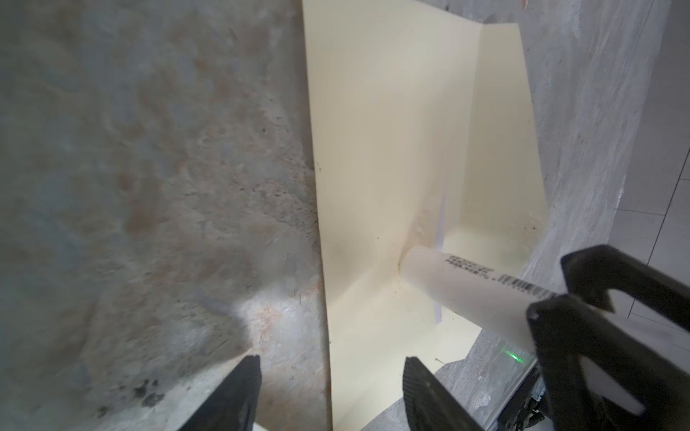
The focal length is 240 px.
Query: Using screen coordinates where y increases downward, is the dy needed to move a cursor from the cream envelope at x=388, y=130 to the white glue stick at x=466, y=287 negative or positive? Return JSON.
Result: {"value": "positive"}
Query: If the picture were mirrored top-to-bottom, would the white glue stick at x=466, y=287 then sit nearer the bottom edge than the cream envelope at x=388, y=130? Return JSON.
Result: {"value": "no"}
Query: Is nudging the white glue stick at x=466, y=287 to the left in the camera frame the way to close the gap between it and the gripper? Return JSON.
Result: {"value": "yes"}
